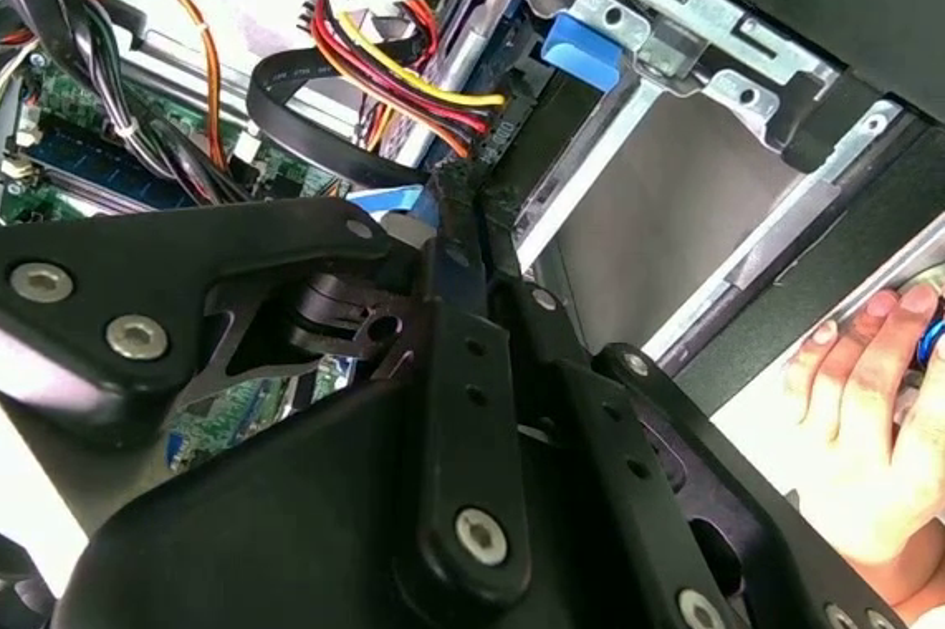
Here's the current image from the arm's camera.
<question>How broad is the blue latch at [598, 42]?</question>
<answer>0.4 inches</answer>
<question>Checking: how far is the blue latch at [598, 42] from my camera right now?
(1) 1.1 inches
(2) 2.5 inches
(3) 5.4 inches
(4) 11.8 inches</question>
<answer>(3)</answer>
